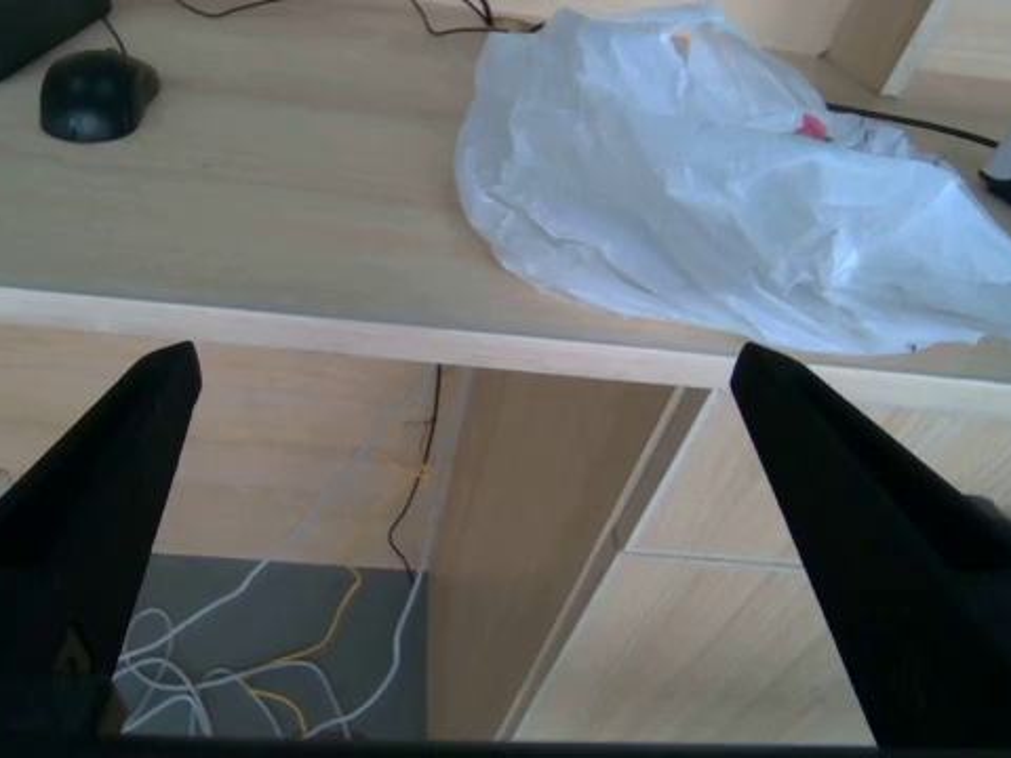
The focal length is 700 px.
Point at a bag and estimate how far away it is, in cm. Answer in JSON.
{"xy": [738, 171], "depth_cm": 23.9}
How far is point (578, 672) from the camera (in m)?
0.512
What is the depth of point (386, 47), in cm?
54.6
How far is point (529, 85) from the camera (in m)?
0.321
